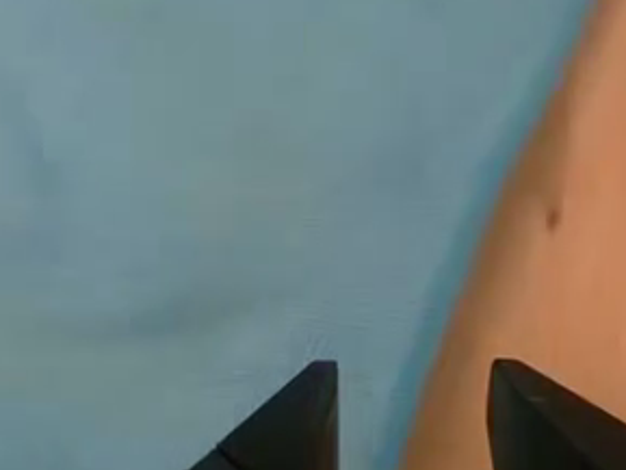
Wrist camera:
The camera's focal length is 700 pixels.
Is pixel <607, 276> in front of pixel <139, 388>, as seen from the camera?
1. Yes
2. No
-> 1
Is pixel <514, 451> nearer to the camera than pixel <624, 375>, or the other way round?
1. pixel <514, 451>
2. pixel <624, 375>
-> 1
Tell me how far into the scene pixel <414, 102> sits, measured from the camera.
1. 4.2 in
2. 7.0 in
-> 2
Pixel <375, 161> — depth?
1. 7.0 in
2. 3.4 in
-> 1
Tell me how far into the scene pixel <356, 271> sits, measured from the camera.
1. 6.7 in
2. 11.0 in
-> 1
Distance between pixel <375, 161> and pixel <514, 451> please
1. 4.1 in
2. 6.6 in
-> 1
